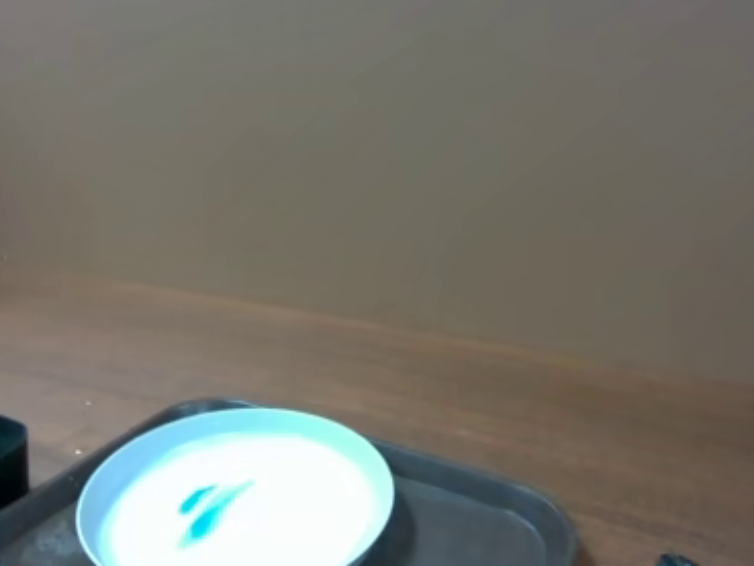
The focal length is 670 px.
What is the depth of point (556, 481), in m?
0.438
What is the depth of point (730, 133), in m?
0.492
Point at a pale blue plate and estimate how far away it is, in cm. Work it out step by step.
Position in the image: (236, 511)
Endpoints: (95, 563), (375, 449)
Size in pixels = √((375 − 95)² + (563 − 449)²) = 302 px
True size ≈ 18.5 cm
Depth = focal length × true size ÷ size in pixels = 670 × 18.5 ÷ 302 = 41.0 cm
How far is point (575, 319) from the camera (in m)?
0.598
